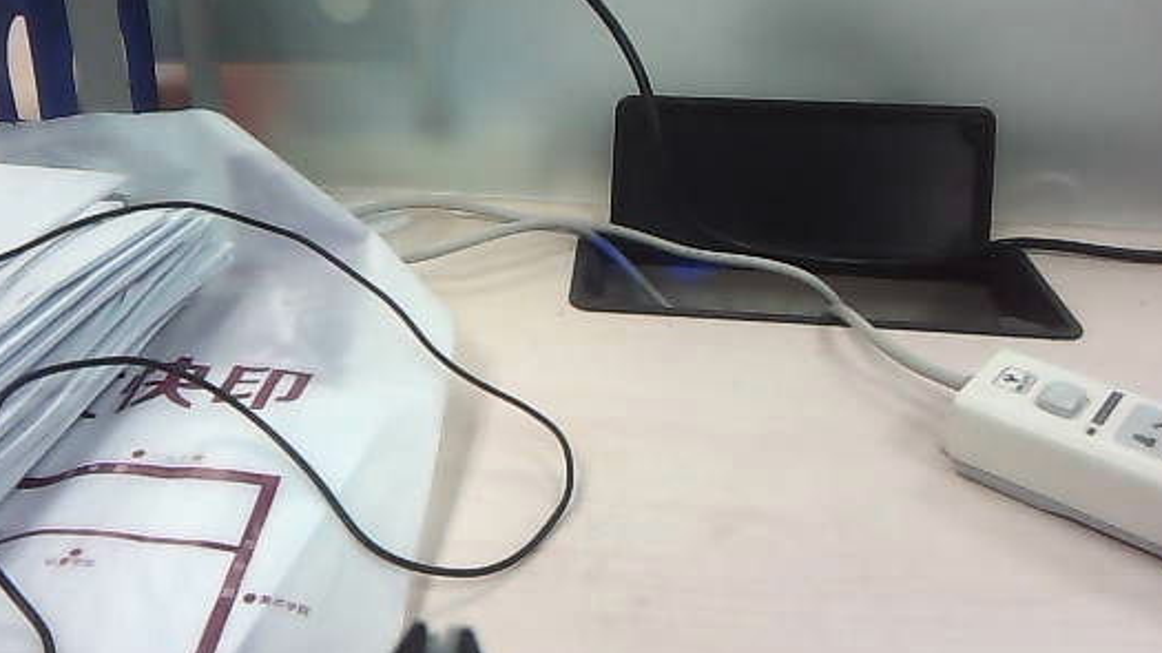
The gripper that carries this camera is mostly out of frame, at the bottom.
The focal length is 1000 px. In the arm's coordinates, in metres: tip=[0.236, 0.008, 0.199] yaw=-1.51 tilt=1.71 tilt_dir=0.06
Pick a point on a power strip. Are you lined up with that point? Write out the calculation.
Power strip: at (1098, 454)
Going straight down, the gripper lands: below the image
Gap right in the image: about 0.209 m
Gap up in the image: about 0.246 m
Image right, in the arm's axes = (cos(yaw), sin(yaw)) = (cos(-1.51), sin(-1.51)) = (0.061, -0.998)
Image up, in the arm's axes = (-sin(yaw), cos(yaw)) = (0.998, 0.061)
Move = gap right * image right + gap up * image up = 0.209 * (0.061, -0.998) + 0.246 * (0.998, 0.061) = (0.258, -0.194) m
New position = tip + move = (0.236, 0.008) + (0.258, -0.194) = (0.494, -0.186) m
Distance to move = sqrt(0.258^2 + (-0.194)^2) = 0.323 m
Lined up (within 0.02 m)? 0.323 >= 0.02, so no
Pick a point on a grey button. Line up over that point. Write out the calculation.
Grey button: at (1063, 399)
Going straight down, the gripper lands: below the image
Gap right in the image: about 0.211 m
Gap up in the image: about 0.279 m
Image right, in the arm's axes = (cos(yaw), sin(yaw)) = (cos(-1.51), sin(-1.51)) = (0.061, -0.998)
Image up, in the arm's axes = (-sin(yaw), cos(yaw)) = (0.998, 0.061)
Move = gap right * image right + gap up * image up = 0.211 * (0.061, -0.998) + 0.279 * (0.998, 0.061) = (0.291, -0.194) m
New position = tip + move = (0.236, 0.008) + (0.291, -0.194) = (0.527, -0.186) m
Distance to move = sqrt(0.291^2 + (-0.194)^2) = 0.350 m
Lined up before the move (within 0.02 m)? 0.350 >= 0.02, so no
